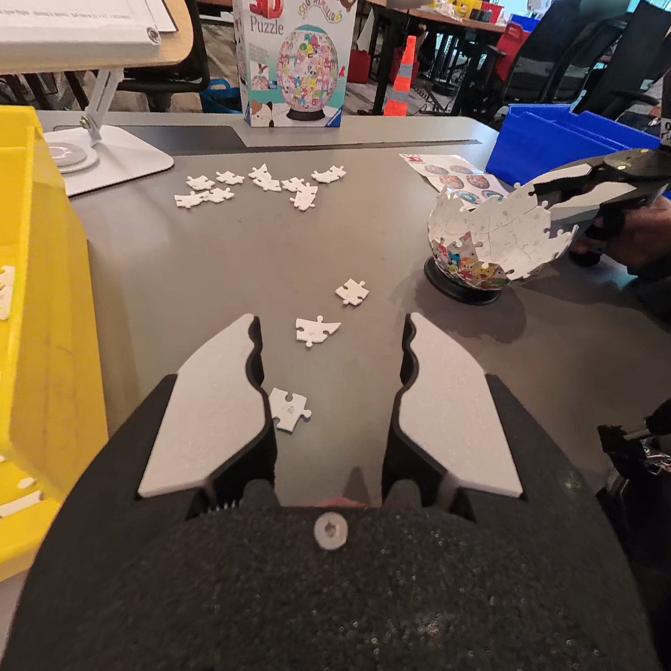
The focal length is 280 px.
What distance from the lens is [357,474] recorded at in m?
0.18

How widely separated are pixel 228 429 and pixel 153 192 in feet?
1.30

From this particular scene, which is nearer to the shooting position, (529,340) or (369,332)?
(369,332)

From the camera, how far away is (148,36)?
0.28 m

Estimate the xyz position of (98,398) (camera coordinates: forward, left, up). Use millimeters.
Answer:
(177, 149, -39)

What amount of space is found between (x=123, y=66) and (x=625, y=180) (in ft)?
1.79

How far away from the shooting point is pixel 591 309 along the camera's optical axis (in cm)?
33.2

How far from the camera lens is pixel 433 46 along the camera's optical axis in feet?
13.70

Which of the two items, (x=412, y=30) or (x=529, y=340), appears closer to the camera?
(x=529, y=340)

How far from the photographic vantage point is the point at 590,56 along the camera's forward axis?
7.954 feet

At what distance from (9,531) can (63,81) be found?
3.32 meters

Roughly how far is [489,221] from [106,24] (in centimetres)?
43.4

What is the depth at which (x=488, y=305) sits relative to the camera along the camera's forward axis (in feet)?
1.01

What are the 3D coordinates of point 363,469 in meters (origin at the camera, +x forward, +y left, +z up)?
(0.187, -0.019, -0.089)

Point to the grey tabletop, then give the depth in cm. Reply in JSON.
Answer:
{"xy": [225, 276], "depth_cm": 27.8}

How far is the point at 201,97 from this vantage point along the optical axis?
1.79 metres

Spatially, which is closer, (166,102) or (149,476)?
(149,476)

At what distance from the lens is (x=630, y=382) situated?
0.881 feet
